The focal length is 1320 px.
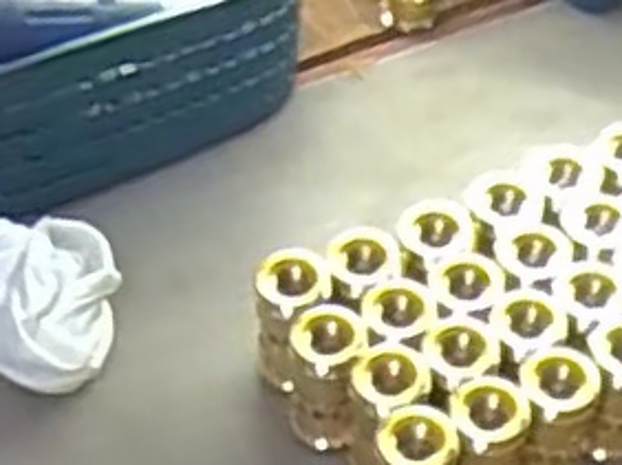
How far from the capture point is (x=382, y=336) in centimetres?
53.7

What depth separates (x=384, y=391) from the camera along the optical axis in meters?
0.522

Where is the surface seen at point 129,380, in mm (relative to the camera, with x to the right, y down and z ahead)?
(-82, 67, 596)

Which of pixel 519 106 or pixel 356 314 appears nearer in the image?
pixel 356 314

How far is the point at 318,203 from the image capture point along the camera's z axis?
67.7 cm

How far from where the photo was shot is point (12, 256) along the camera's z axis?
0.586 meters

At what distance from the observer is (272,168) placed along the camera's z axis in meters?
0.682

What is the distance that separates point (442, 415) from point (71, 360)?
0.165 metres

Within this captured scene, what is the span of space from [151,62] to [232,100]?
5.4 cm

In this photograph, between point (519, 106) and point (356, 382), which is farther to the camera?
point (519, 106)

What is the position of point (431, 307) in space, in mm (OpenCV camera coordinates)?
(50, 31, 544)

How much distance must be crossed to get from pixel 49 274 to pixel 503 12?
1.044 feet

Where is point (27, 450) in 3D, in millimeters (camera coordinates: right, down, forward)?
(-124, 96, 580)

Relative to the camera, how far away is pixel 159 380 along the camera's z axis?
0.595m

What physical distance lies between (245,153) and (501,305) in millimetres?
194

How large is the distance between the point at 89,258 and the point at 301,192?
12.9 centimetres

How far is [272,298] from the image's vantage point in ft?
1.812

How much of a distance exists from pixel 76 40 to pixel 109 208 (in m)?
0.089

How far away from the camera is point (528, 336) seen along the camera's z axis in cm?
53.6

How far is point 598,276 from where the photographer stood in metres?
0.555
